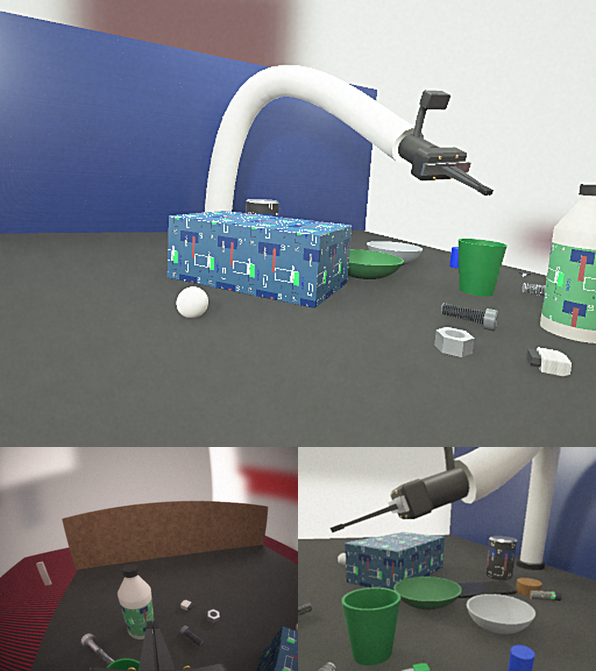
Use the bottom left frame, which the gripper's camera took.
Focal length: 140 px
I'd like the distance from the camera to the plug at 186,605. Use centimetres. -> 38.4
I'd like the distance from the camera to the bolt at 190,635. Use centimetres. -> 28.8
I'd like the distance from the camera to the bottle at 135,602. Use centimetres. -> 25.8
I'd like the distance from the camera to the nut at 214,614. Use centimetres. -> 34.8
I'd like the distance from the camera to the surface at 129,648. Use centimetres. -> 28.8
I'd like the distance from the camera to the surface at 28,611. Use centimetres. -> 154.3
